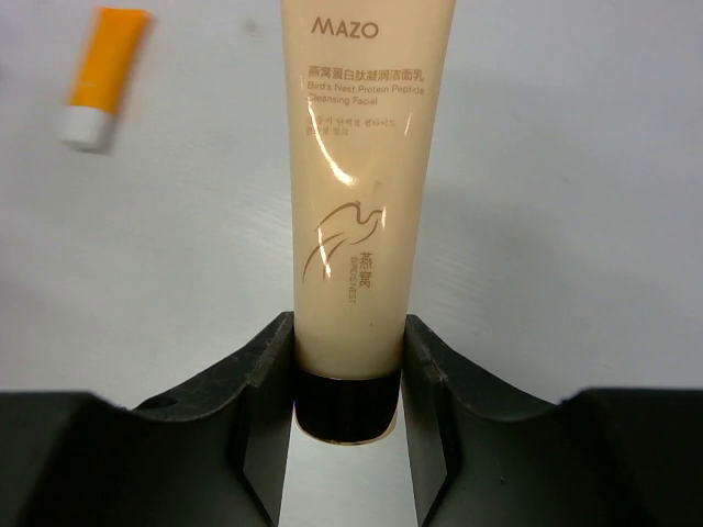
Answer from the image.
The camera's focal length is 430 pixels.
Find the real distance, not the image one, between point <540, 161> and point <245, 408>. The distance is about 268 mm.
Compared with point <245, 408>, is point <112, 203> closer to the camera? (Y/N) N
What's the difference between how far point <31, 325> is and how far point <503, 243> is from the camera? About 52 mm further away.
